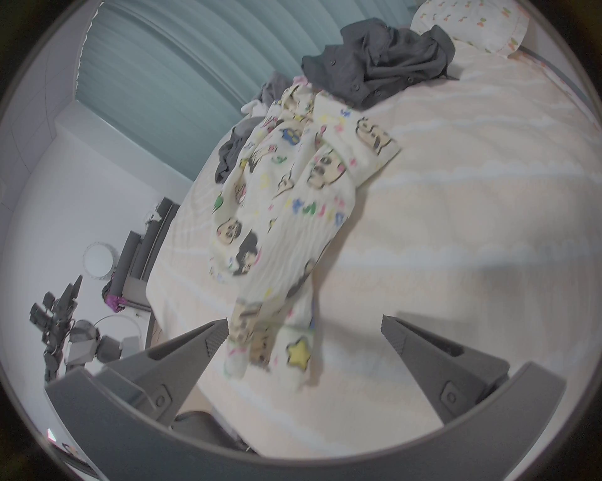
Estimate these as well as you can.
In this image, which is closer: pixel [330, 138] or pixel [401, 259]?
A) pixel [401, 259] B) pixel [330, 138]
=> A) pixel [401, 259]
Looking at this photo, what's the depth of pixel [163, 251]?
A) 269.7 centimeters B) 173.4 centimeters C) 71.7 centimeters D) 111.5 centimeters
=> C) 71.7 centimeters
What's the distance to pixel [348, 285] from the camera position?
A) 7.8 centimeters B) 12.3 centimeters
=> B) 12.3 centimeters
I'd like to know which is nearer the camera: pixel [384, 245] or pixel [428, 310].
A) pixel [428, 310] B) pixel [384, 245]
=> A) pixel [428, 310]
What's the depth to pixel [388, 150]?
A) 26.9 centimeters B) 13.8 centimeters
=> B) 13.8 centimeters
Estimate the distance that separates pixel [348, 285] and pixel [163, 251].
A) 68.8 centimeters B) 48.0 centimeters C) 98.6 centimeters
=> C) 98.6 centimeters
